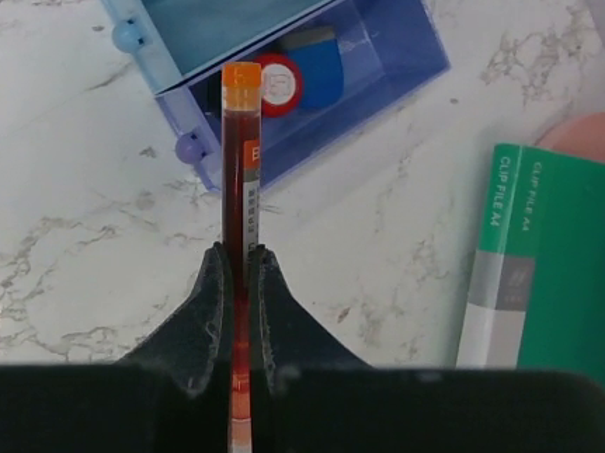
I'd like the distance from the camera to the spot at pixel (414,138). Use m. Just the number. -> 0.439
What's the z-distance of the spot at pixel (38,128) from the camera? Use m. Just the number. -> 0.323
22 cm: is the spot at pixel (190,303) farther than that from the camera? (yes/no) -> no
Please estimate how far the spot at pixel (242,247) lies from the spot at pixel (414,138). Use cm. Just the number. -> 32.4
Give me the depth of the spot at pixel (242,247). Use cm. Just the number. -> 14.1
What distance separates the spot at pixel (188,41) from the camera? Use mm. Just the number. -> 351
